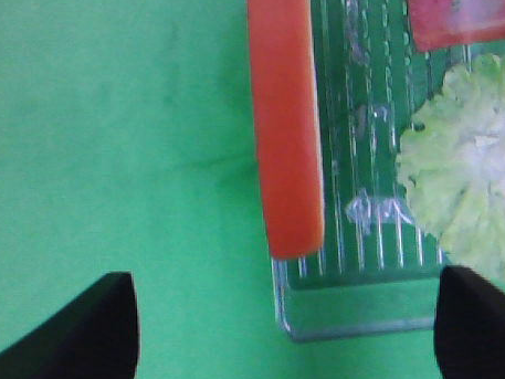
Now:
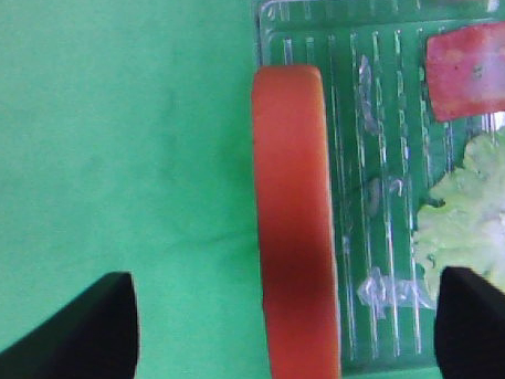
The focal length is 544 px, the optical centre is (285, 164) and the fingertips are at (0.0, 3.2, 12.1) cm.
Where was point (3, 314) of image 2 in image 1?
[23, 230]
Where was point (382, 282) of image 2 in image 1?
[368, 201]
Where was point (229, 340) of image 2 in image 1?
[228, 254]
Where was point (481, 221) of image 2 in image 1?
[458, 143]
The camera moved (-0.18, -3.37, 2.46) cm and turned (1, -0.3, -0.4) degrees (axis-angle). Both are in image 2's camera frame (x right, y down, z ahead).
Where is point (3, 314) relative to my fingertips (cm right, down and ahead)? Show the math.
Match in image 1: (23, 230)
Lens distortion: small
Corrected for the turn = (23, 230) rotated by (-1, 0.3, 0.4) degrees = (25, 238)
Shift in y = 238 - 314 = -76 px
Pixels from centre = 238 - 164 = 74 px
Depth = (focal length * move down - pixels from centre * move ahead) / shift = (544 * (-3.37) - 74 * 2.46) / (-76) = (-1833.28 - 182.04) / (-76) = -2015.32 / (-76) = 26.5 cm
Right of the camera ≈ -13.6 cm
Down from the camera ≈ 7.2 cm
Offset = (right, down, depth) - fingertips = (-13.6, 7.2, 26.5) - (0.0, 3.2, 12.1) = (-13.6, 4.0, 14.4) cm
Would closing now pinch that exact spot? no
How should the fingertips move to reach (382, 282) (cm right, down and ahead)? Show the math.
Match in image 1: (368, 201)
Lens distortion: small
Corrected for the turn = (368, 201) rotated by (-1, 0.3, 0.4) degrees = (371, 211)
Shift in y = 211 - 282 = -71 px
Pixels from centre = 211 - 164 = 47 px
Depth = (focal length * move down - pixels from centre * move ahead) / shift = (544 * (-3.37) - 47 * 2.46) / (-71) = (-1833.28 - 115.62) / (-71) = -1948.9 / (-71) = 27.4 cm
Right of the camera = (x - centre x) * depth / focal length = (382 - 285) * 27.4 / 544 = 4.9 cm
Down from the camera = (y - centre y) * depth / focal length = (282 - 164) * 27.4 / 544 = 5.9 cm
Offset = (right, down, depth) - fingertips = (4.9, 5.9, 27.4) - (0.0, 3.2, 12.1) = (4.9, 2.7, 15.3) cm
Would closing now pinch that exact spot? no
